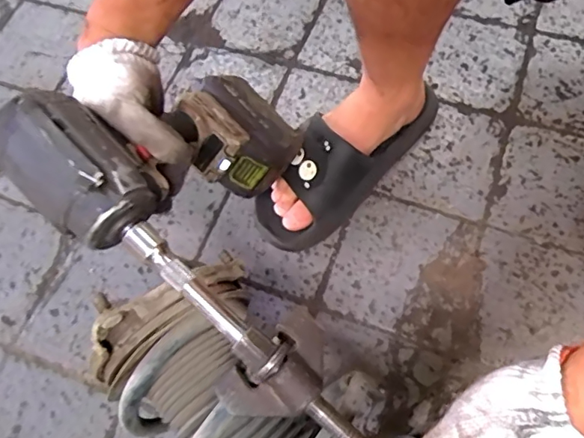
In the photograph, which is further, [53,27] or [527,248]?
[53,27]

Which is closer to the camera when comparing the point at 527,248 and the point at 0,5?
the point at 527,248

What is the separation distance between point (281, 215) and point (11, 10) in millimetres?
590

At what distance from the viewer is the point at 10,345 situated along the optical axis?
2.045 ft

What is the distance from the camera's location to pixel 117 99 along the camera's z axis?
1.295ft

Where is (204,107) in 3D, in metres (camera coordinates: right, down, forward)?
(-0.083, -0.108, 0.491)

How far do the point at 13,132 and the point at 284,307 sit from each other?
323 millimetres

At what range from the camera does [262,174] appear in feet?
1.694

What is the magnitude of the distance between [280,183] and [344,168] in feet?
0.256

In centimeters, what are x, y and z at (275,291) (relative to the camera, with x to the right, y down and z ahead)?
(-1.7, 8.2, 58.4)

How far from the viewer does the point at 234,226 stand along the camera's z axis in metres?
0.623

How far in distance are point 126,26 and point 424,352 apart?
0.423 metres

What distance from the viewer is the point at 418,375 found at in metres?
0.527

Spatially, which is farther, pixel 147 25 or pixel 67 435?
pixel 67 435

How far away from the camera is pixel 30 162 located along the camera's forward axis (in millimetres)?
357

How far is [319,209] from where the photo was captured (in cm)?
56.9

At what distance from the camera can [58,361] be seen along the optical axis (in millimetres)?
600

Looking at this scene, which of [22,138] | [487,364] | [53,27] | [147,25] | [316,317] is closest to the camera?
[22,138]

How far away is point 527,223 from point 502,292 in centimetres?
8.9

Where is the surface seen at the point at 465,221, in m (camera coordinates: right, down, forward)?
(0.203, 0.004, 0.575)

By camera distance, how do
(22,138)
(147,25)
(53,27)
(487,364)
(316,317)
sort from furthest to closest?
(53,27) → (316,317) → (487,364) → (147,25) → (22,138)

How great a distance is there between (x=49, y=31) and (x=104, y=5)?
1.525ft

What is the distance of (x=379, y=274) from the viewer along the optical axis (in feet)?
1.877
